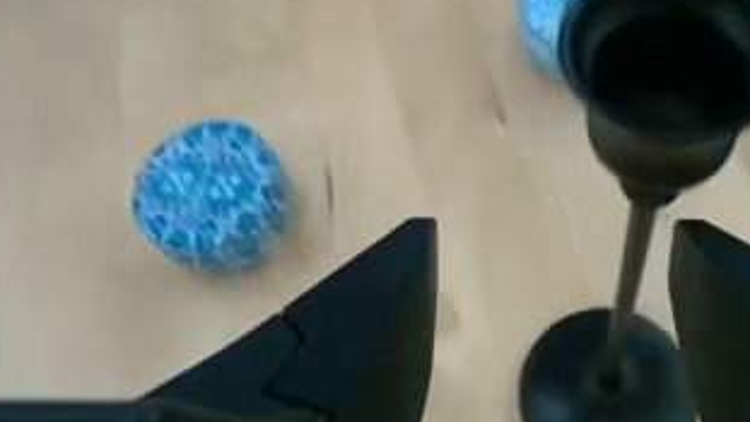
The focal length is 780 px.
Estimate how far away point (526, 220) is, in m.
0.36
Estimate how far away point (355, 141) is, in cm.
38.6
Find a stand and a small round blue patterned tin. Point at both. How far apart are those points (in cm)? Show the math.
Stand: pixel (674, 47), depth: about 12.2 cm
Small round blue patterned tin: pixel (213, 191), depth: about 33.3 cm
Offset in the image plane: about 15.0 cm
Depth offset = 33.3 - 12.2 = 21.1 cm
Total distance = sqrt(offset in the image plane^2 + depth offset^2) = sqrt(15.0^2 + 21.1^2) = 25.9 cm
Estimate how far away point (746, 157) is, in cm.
36.6
